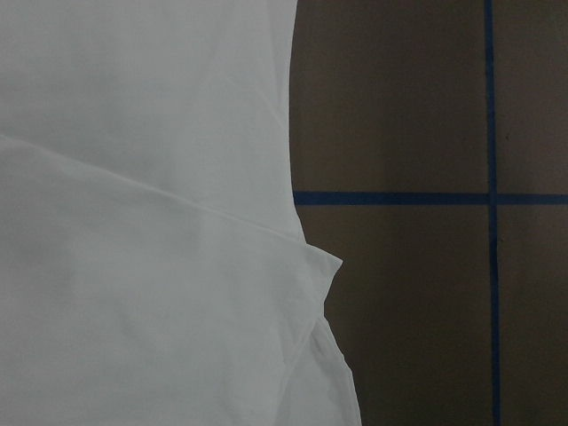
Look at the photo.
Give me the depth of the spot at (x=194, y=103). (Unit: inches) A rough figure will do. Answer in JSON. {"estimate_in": 10}
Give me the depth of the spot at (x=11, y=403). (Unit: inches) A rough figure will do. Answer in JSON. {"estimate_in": 8}
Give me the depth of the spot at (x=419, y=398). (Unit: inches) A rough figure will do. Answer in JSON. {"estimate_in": 13}
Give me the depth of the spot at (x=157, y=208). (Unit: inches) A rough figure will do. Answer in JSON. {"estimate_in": 9}
